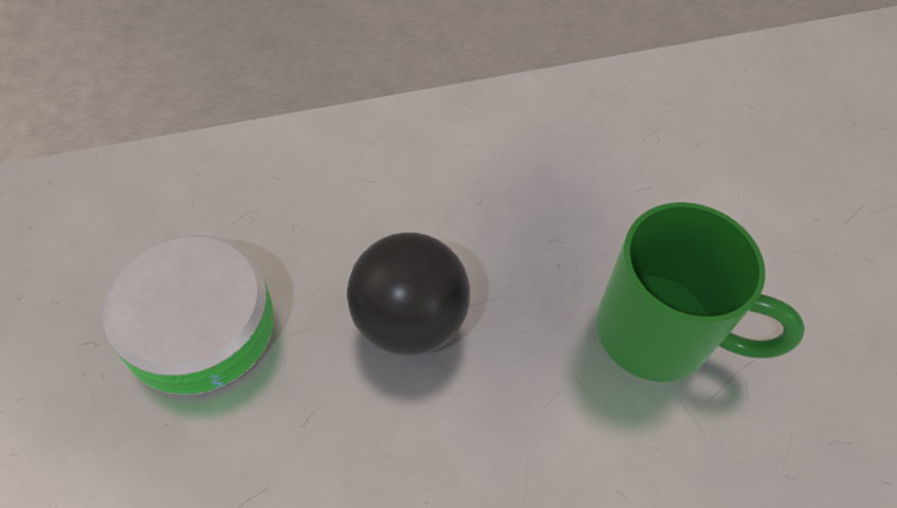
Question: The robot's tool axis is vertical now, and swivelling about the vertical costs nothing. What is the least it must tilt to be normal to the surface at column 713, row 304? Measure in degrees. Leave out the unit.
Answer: 89

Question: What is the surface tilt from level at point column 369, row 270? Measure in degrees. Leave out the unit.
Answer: 37

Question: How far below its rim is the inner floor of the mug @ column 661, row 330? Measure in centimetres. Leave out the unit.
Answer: 6.9

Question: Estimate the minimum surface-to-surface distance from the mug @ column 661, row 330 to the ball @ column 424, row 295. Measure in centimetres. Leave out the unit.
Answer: 7.5

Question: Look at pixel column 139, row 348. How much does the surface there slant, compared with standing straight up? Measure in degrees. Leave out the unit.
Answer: 90

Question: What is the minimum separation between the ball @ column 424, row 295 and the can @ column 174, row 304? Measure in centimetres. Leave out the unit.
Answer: 4.4

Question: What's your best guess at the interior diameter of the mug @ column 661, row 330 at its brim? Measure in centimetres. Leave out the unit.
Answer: 6.4

